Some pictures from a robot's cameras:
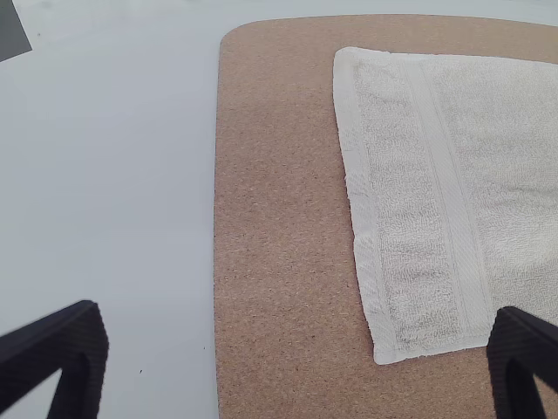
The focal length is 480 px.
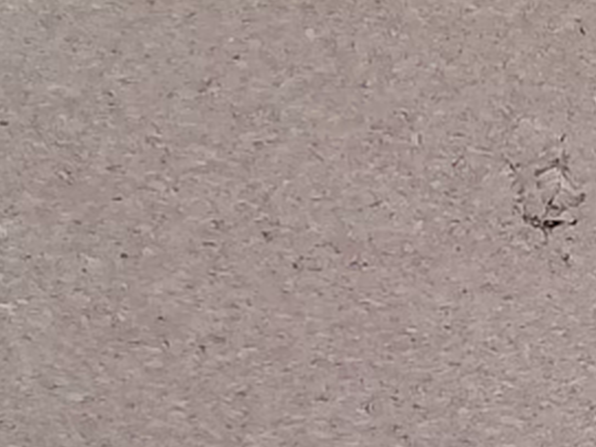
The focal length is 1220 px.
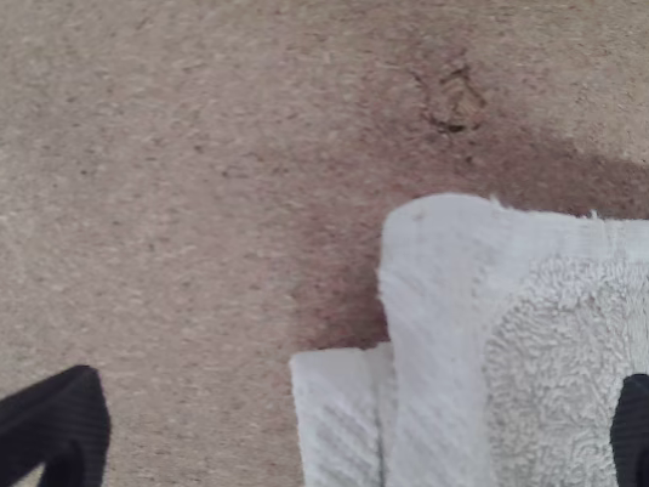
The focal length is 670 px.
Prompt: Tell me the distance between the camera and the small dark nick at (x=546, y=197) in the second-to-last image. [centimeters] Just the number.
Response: 21.2

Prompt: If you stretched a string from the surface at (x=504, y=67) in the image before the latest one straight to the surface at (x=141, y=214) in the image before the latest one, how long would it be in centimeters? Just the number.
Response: 6.8

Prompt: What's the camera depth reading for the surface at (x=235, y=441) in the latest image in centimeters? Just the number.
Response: 13.5

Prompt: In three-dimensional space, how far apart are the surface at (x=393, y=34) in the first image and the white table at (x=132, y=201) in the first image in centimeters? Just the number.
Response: 28.7

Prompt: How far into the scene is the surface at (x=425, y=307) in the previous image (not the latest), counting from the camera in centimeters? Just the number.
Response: 20.6

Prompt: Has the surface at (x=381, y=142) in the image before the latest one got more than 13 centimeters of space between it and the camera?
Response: Yes.

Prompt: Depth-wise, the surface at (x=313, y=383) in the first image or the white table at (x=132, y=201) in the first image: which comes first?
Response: surface at (x=313, y=383) in the first image

